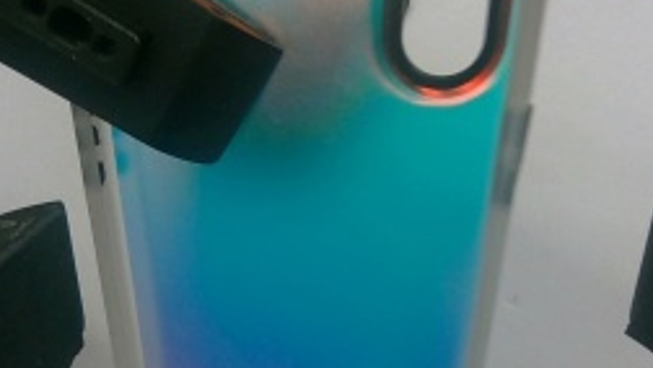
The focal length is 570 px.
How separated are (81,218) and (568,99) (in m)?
0.25

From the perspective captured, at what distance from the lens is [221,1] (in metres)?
0.10

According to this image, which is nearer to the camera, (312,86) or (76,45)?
(76,45)

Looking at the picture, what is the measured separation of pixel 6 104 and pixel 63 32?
313 mm

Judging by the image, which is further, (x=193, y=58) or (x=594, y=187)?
(x=594, y=187)

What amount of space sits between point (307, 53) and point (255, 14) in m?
0.01

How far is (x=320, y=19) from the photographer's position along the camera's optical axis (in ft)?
0.33

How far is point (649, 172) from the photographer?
0.842ft

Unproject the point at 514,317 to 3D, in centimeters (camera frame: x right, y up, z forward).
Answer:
(7.2, -5.2, 21.5)

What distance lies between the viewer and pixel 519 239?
0.787 feet

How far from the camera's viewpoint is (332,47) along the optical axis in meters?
0.10

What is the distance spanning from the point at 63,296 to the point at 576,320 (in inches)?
7.55

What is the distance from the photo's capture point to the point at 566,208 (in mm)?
248

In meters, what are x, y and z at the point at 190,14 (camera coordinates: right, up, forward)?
(-0.019, 0.024, 0.081)

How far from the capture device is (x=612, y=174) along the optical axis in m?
0.26

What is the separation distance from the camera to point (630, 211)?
243 mm

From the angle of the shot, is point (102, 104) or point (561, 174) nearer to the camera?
point (102, 104)

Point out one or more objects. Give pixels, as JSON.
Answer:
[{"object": "case", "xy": [325, 281]}]
